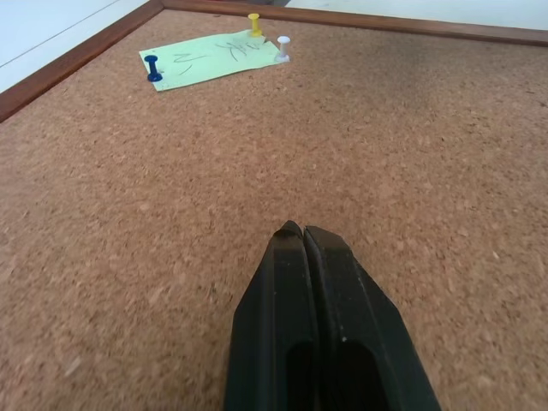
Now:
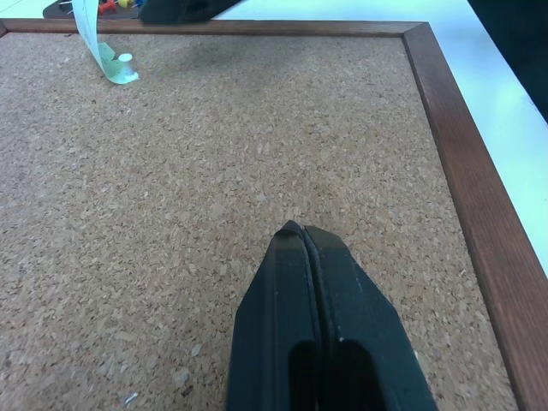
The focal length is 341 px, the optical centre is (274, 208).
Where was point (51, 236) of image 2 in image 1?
[232, 190]
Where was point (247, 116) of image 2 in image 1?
[403, 108]
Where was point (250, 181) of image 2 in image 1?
[415, 168]
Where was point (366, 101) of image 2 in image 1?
[526, 108]
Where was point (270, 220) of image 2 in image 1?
[440, 208]
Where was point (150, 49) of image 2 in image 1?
[296, 35]
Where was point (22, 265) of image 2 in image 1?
[210, 211]
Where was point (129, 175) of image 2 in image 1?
[296, 147]
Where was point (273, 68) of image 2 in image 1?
[422, 66]
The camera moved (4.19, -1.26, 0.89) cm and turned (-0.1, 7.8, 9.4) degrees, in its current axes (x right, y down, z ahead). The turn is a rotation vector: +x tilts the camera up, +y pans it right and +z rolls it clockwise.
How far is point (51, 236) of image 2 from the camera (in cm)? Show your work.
Same point in image 1: (232, 190)
Lens distortion: small
Without the rotation = (232, 190) rotated by (0.1, -7.8, -9.4) degrees = (181, 200)
Disparity in x = 181 − 51 = 130 px
Pixels from centre = 181 − 274 = -93 px
Depth = (focal length × move right − pixels from centre × move ahead) / disparity = (341 × 4.19 − (-93) × 0.89) / 130 = (1428.79 − (-82.77)) / 130 = 1511.56 / 130 = 11.6 cm
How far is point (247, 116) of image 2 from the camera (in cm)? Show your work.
Same point in image 1: (403, 108)
Lens distortion: small
Without the rotation = (403, 108) rotated by (0.1, -7.8, -9.4) degrees = (335, 96)
Disparity in x = 335 − 247 = 88 px
Pixels from centre = 335 − 274 = 61 px
Depth = (focal length × move right − pixels from centre × move ahead) / disparity = (341 × 4.19 − 61 × 0.89) / 88 = (1428.79 − 54.29) / 88 = 1374.5 / 88 = 15.6 cm
